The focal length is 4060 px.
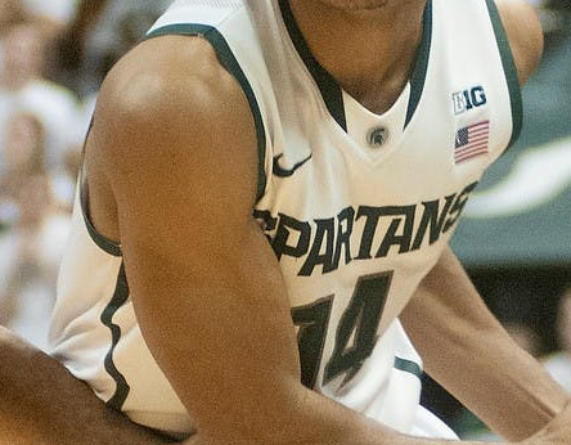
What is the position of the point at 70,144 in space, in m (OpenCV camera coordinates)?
(-0.92, -0.33, 17.35)

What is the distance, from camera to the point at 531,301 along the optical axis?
1674cm

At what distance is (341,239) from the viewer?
23.0 feet

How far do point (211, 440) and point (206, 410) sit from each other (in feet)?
0.26

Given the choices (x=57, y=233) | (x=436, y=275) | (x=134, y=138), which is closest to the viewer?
(x=134, y=138)

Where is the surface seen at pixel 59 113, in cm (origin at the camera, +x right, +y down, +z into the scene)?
(-98, -47, 1760)

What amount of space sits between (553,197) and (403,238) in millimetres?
10089

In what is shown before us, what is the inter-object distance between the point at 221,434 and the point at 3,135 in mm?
10947

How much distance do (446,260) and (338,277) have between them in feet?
3.59

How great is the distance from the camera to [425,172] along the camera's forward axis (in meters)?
7.19

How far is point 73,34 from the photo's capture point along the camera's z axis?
62.9 ft

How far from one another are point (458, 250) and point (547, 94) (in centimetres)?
189

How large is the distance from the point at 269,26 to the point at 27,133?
10.0 metres

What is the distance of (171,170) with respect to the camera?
6.43 meters

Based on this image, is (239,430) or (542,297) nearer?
(239,430)

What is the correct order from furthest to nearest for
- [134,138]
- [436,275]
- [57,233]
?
[57,233]
[436,275]
[134,138]

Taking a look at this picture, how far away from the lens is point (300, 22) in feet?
22.9

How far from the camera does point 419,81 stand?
724cm

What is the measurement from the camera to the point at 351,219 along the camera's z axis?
704 cm

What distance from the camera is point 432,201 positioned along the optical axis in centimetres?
727

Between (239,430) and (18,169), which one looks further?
(18,169)

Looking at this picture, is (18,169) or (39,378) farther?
(18,169)

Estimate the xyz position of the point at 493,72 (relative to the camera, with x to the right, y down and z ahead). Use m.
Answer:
(0.38, -0.28, 7.54)
